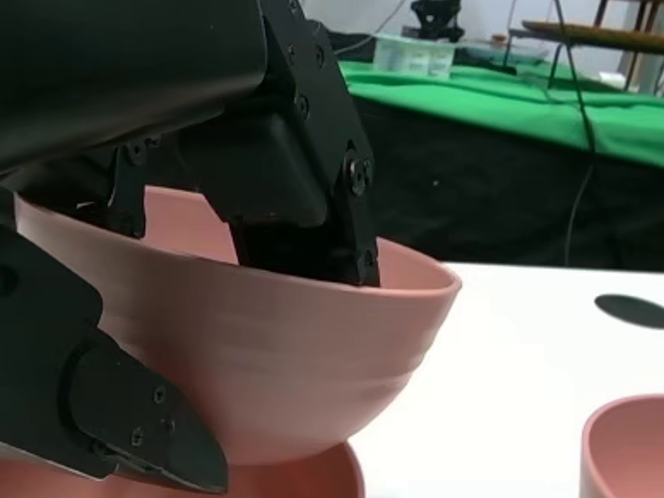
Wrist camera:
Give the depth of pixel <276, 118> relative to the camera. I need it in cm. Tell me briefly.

The range from the camera to pixel <276, 118> is 11.4 centimeters.

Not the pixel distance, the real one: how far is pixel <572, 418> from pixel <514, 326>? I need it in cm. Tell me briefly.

Straight-line distance, pixel <572, 418> to pixel <514, 326>: 11.3 centimeters.

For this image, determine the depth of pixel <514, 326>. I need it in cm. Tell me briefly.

Pixel <514, 326> sits 46.9 centimeters from the camera.

